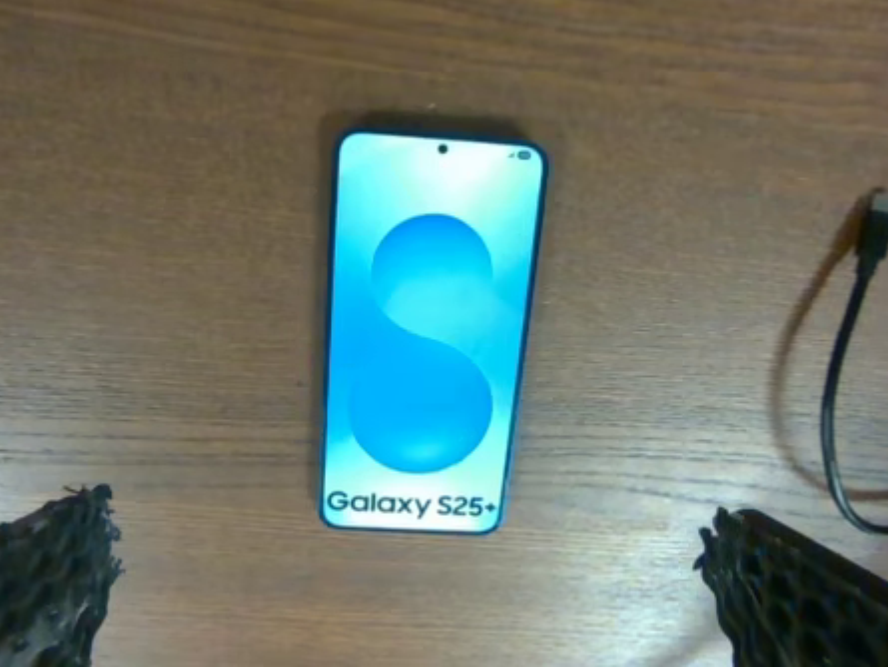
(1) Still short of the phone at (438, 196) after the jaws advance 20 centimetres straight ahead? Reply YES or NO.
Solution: NO
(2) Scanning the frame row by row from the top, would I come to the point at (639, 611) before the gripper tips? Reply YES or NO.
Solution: NO
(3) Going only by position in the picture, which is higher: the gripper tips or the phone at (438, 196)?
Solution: the phone at (438, 196)
